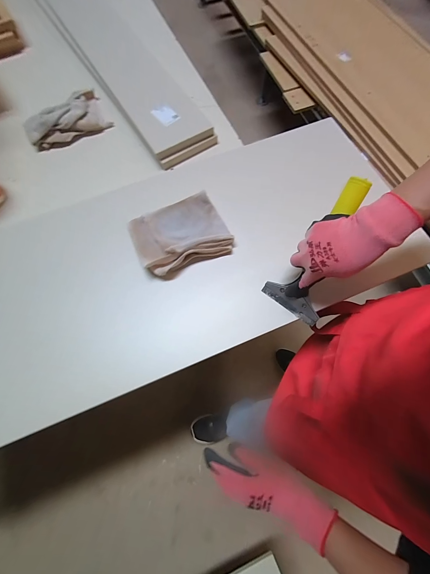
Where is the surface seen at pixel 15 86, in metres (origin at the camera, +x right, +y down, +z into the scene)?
(-0.516, -0.517, 0.640)

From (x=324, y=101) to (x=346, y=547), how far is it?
1.509 meters

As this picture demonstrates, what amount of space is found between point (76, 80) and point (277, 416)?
959mm

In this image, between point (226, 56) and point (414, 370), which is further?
point (226, 56)

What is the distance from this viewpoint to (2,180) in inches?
20.96

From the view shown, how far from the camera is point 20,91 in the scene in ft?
2.112

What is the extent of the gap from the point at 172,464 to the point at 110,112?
1177mm

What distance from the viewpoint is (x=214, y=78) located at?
155.3 centimetres

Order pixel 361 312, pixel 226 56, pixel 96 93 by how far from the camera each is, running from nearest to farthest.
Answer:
1. pixel 361 312
2. pixel 96 93
3. pixel 226 56

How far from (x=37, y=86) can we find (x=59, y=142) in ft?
0.862

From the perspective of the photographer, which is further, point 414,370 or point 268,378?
point 268,378

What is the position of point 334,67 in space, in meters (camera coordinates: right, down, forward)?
(0.571, -1.042, 1.174)

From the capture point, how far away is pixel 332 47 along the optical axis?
4.103 ft

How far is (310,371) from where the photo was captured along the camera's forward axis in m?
0.504

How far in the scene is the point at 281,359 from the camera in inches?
41.80

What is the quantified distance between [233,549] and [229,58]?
3.055 m

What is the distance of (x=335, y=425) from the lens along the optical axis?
1.163 feet

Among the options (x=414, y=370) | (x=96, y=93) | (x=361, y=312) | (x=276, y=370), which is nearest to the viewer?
(x=414, y=370)

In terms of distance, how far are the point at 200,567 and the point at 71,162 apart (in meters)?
1.376

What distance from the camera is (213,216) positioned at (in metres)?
0.459

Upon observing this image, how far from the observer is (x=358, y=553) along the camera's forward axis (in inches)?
10.30

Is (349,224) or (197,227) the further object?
(197,227)

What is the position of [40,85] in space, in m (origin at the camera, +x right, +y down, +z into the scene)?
(-0.464, -0.534, 0.658)
